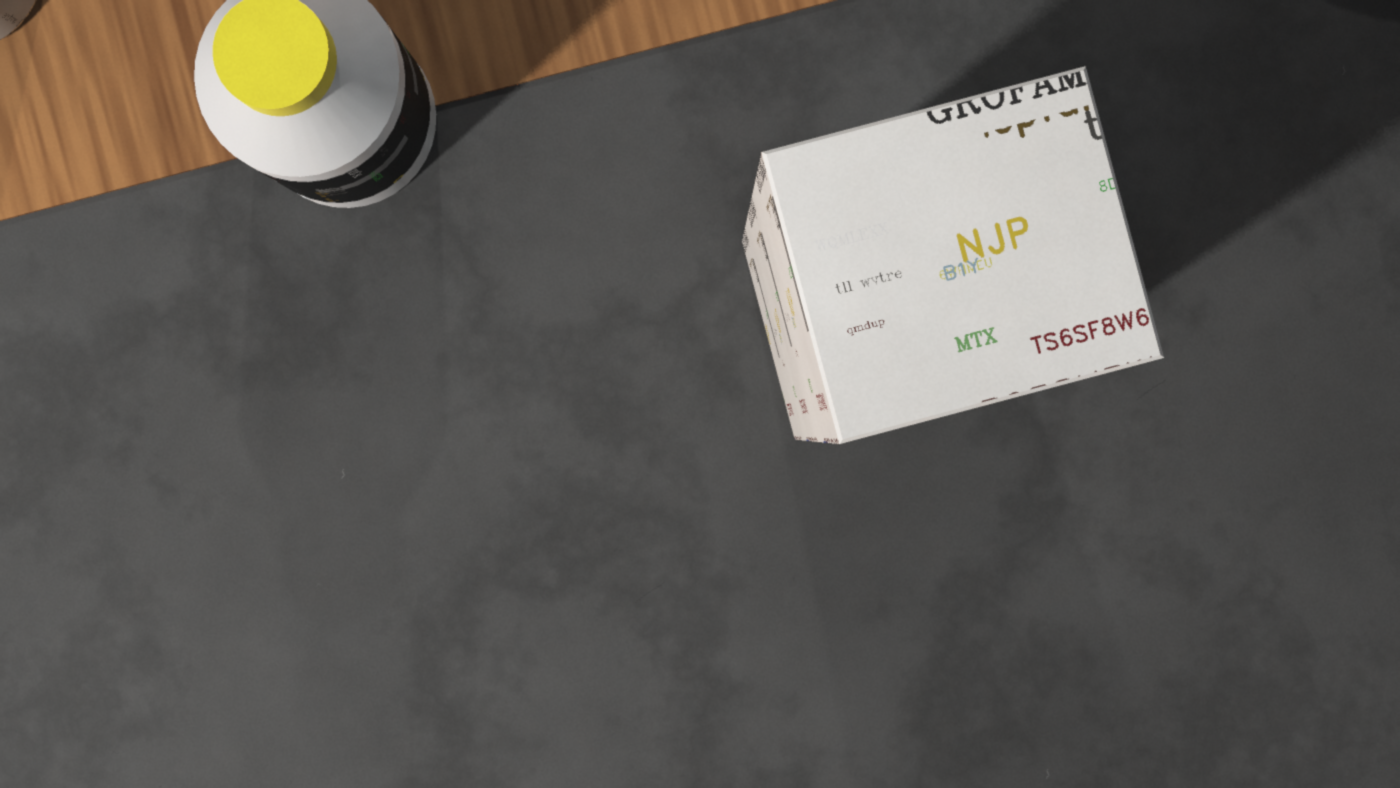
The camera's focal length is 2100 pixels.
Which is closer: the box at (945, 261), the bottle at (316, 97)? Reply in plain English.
Pretty sure it's the box.
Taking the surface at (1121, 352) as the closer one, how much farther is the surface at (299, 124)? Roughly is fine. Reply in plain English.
Approximately 11 cm.
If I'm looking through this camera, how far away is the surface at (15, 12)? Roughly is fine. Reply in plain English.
I'd estimate 65 cm.
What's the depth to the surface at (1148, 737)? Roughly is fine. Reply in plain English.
Looks like 66 cm.
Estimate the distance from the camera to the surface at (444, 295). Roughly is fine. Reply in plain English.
Somewhere near 66 cm.
